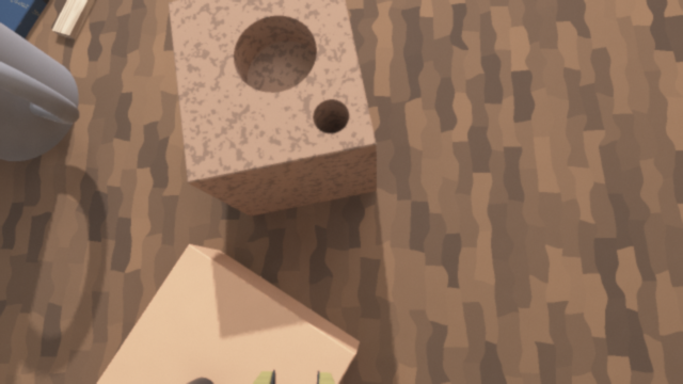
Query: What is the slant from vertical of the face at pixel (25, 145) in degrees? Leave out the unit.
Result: 0
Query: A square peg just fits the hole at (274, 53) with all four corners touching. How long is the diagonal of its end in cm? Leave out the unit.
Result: 3.2
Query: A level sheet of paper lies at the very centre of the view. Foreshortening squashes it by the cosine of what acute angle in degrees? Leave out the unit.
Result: 13
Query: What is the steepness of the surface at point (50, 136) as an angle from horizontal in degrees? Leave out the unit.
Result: 90
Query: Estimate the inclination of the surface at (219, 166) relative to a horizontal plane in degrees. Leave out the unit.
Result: 0
